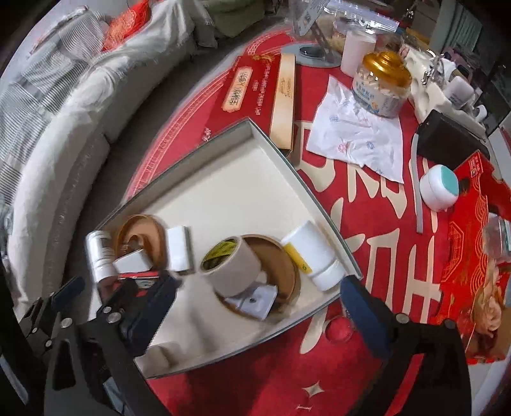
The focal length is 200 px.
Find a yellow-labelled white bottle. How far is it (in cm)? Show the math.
Location: (311, 252)
Endpoints: (305, 265), (331, 244)
Span in the image = √((331 − 305)² + (265 − 244)²) = 33 px
Real span ≈ 3.0 cm
Distance = focal length × real span ÷ span in the image = 200 × 3.0 ÷ 33 = 18.2 cm
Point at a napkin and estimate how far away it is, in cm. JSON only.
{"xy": [358, 134], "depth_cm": 24.7}
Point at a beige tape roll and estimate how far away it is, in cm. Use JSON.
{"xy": [230, 265], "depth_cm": 14.6}
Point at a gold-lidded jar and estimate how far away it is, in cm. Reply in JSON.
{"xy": [382, 84], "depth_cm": 20.6}
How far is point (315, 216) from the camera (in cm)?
19.7
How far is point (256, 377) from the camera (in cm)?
17.4
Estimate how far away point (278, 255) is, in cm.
18.8
